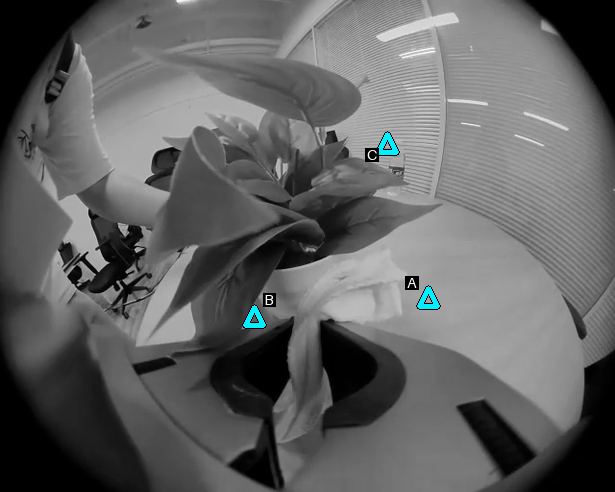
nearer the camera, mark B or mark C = Mark B.
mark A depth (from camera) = 16cm.
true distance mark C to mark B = 111cm.
